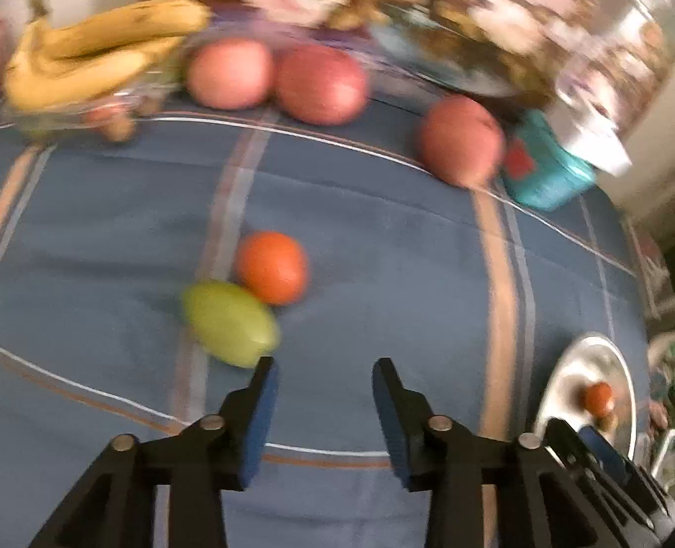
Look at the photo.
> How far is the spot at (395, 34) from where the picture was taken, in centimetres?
Around 21.5 cm.
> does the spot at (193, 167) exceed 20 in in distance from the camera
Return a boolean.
False
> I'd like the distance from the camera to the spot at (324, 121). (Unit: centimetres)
Around 22.9 cm.
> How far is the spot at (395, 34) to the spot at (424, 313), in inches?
Around 9.8 in.
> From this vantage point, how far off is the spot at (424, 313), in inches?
Around 7.8 in.
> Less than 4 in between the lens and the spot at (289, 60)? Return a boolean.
False
